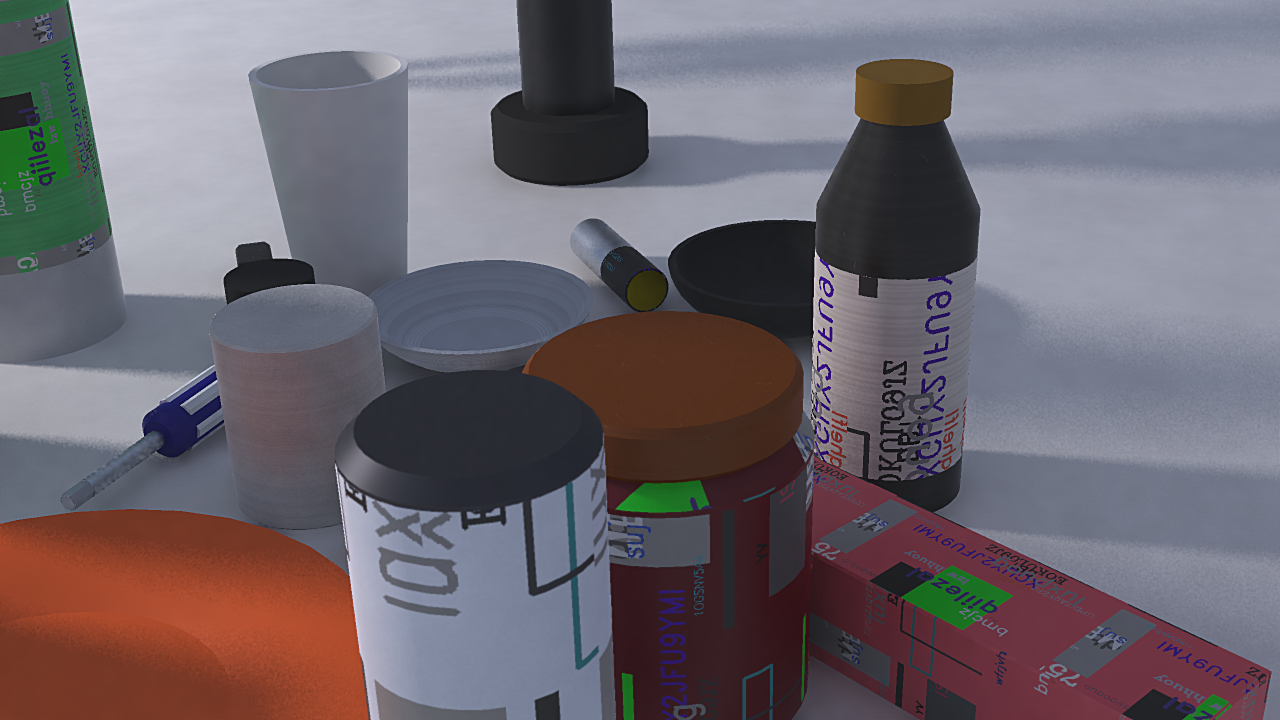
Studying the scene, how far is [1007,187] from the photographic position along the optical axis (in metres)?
0.809

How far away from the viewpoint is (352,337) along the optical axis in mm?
499

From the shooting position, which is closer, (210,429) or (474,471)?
(474,471)

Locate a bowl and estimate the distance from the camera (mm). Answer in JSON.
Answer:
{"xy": [478, 313], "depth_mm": 667}

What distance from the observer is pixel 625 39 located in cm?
112.2

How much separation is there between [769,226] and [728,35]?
0.461 metres

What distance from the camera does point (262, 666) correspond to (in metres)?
0.437

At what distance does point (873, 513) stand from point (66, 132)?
14.87 inches

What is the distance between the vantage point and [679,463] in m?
0.361

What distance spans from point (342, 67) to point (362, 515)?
42.9 centimetres

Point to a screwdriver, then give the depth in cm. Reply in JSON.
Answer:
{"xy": [161, 433], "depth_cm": 55.6}

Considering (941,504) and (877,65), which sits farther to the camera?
(941,504)

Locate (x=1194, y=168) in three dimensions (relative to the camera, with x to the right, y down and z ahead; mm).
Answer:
(302, -104, 829)

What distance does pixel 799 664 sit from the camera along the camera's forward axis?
41.0 centimetres

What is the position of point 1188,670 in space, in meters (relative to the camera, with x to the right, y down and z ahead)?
(0.137, 0.077, 0.379)

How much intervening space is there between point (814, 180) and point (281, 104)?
31.6cm

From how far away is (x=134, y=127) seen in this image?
3.126 feet

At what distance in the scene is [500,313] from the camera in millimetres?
667

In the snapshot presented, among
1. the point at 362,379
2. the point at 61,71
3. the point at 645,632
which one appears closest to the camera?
the point at 645,632
